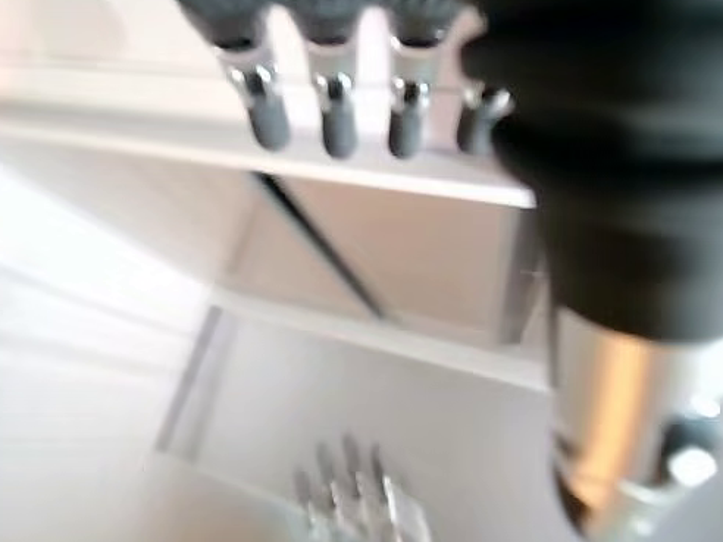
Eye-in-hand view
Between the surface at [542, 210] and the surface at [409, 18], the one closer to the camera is the surface at [542, 210].
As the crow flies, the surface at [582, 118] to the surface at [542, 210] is 1.7 centimetres.
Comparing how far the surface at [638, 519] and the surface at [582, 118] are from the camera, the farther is the surface at [638, 519].
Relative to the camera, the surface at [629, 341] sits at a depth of 7.6 centimetres.
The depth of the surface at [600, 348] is 8.0 centimetres.
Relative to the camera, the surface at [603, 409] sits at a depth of 8.9 centimetres.
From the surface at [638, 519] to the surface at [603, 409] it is 4.8 centimetres.
